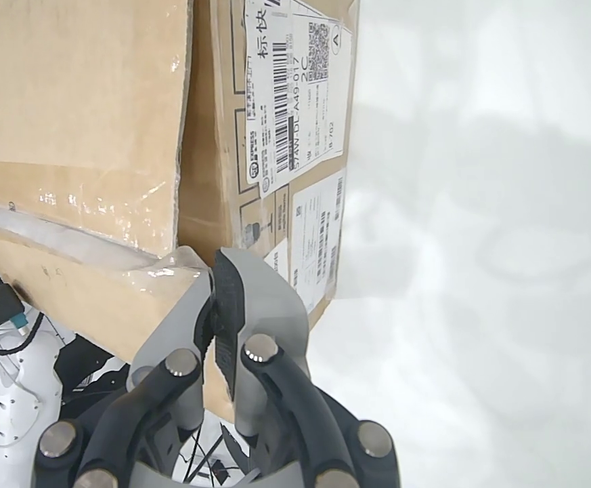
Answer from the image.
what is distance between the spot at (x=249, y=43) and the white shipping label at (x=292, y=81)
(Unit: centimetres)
4.0 cm.

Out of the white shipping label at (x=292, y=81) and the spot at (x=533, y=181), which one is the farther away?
The spot at (x=533, y=181).

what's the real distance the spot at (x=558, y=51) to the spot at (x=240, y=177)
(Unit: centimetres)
19.4 cm.

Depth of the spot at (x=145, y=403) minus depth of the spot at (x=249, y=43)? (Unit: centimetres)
-5.7 cm.

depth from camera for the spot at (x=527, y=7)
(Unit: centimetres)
19.3 cm.

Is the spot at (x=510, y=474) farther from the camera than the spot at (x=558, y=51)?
Yes.

